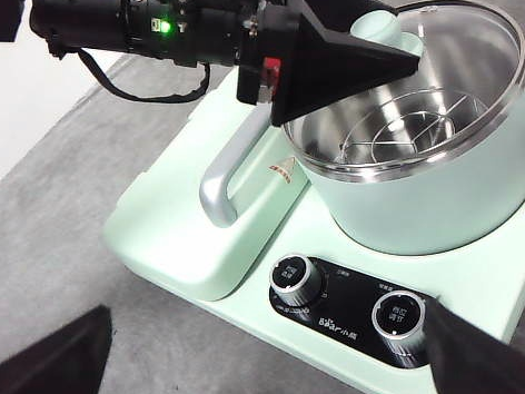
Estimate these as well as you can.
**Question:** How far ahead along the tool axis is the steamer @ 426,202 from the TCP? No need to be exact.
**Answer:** 17 centimeters along the approach axis.

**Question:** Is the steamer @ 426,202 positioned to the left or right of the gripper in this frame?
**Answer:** Going by the photo, right.

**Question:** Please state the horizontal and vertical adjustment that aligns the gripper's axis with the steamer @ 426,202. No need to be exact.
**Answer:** You'd move 9 centimeters to the right and 4 centimeters down.

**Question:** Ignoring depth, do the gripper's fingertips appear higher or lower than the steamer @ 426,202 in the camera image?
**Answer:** The gripper's fingertips are lower in the camera image.

